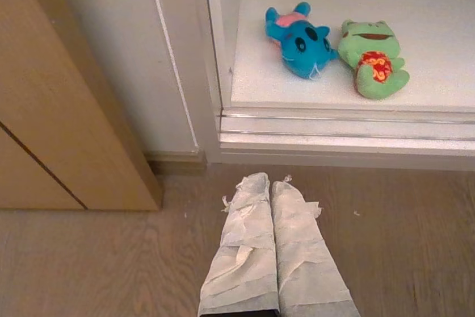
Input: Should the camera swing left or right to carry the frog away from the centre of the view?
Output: left
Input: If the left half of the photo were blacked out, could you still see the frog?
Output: yes
